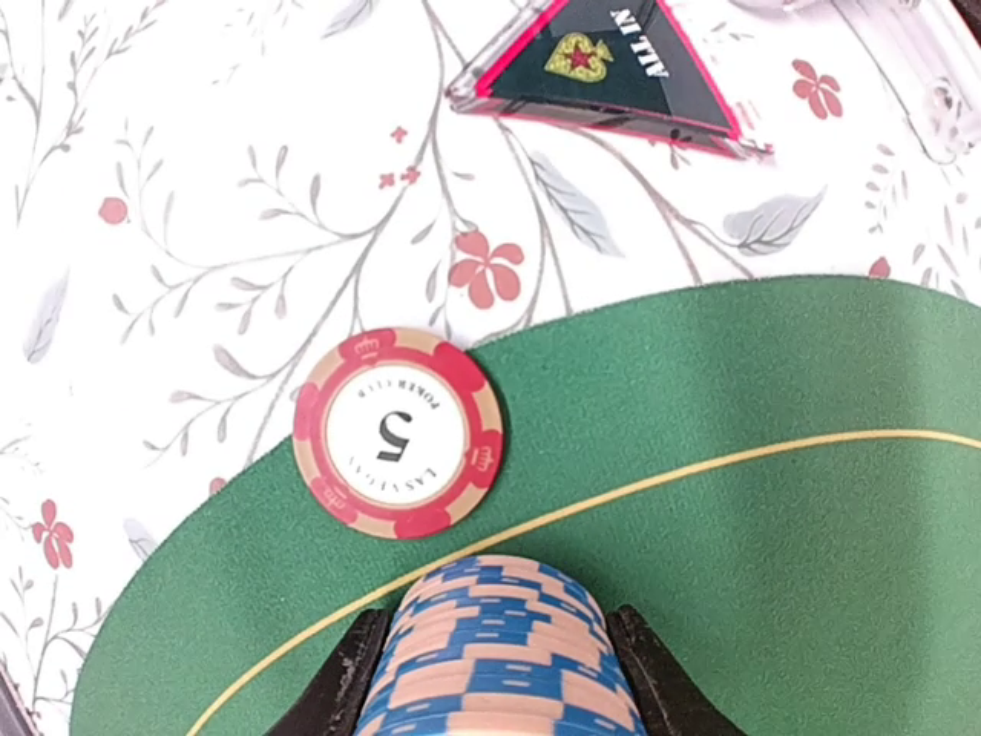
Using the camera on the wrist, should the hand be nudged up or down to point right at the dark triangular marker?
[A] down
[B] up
[B]
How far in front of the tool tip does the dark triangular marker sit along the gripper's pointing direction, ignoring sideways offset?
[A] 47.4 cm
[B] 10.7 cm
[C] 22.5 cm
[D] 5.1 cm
[D]
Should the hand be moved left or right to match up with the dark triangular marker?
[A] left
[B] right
[B]
